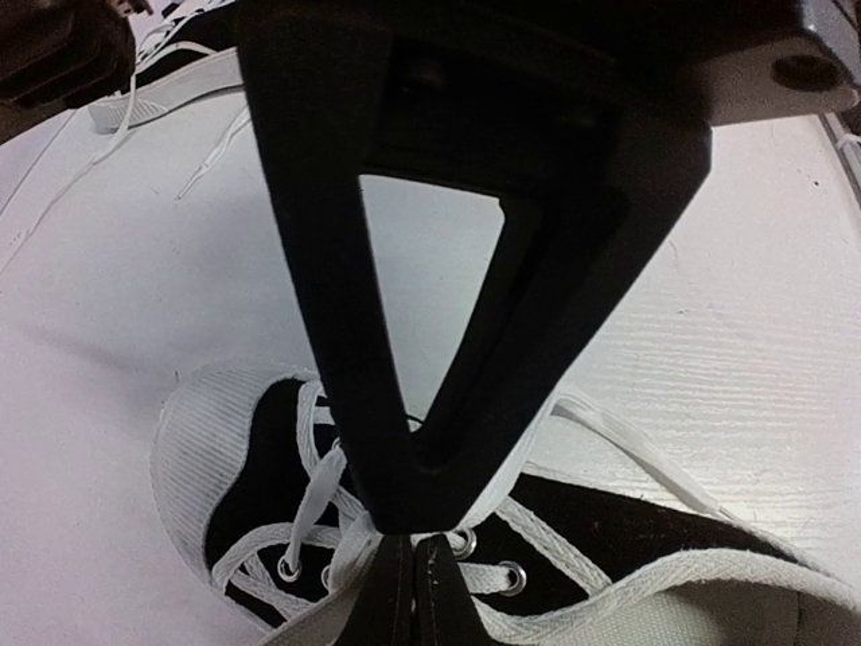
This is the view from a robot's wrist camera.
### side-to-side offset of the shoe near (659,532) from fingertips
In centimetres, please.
right: 5.3

